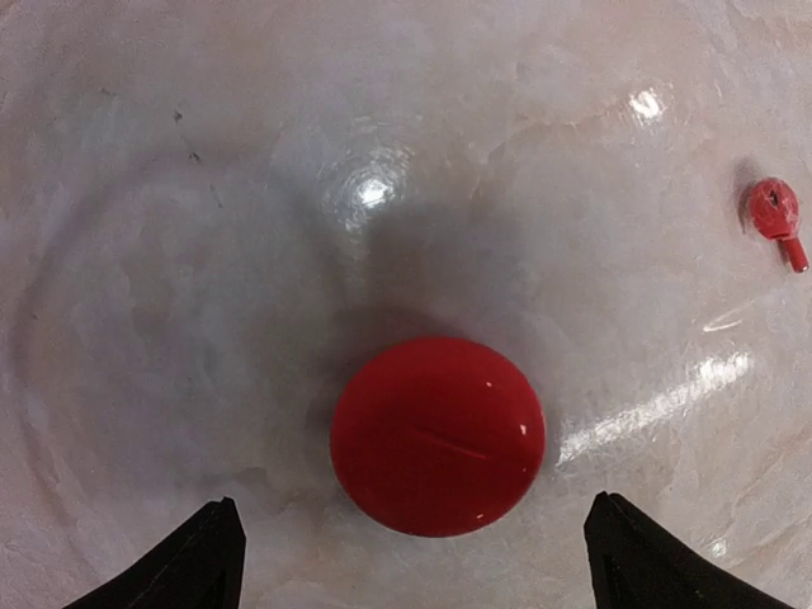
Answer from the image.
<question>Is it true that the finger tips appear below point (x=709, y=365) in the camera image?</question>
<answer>Yes.</answer>
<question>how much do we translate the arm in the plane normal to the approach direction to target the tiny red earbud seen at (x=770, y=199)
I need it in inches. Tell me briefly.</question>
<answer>That's 3.8 inches right and 2.9 inches up.</answer>
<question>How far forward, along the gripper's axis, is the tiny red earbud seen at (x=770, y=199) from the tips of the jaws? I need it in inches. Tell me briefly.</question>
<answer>The tiny red earbud seen at (x=770, y=199): 1.2 inches.</answer>
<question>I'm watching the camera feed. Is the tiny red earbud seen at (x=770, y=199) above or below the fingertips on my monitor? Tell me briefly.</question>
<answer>The tiny red earbud seen at (x=770, y=199) appears above the fingertips in the 2D image.</answer>
